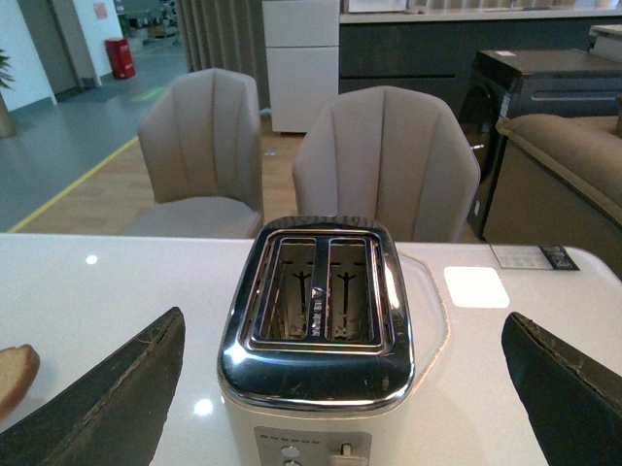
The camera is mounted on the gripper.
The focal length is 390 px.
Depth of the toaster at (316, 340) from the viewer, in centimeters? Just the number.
30.4
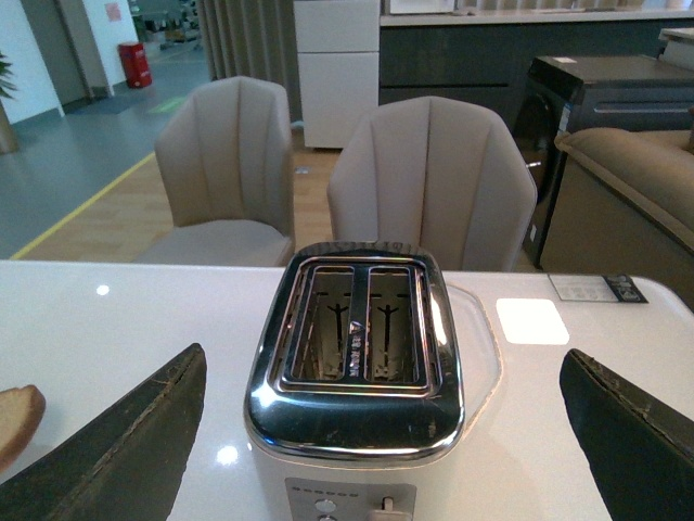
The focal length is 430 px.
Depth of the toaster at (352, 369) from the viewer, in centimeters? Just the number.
31.4
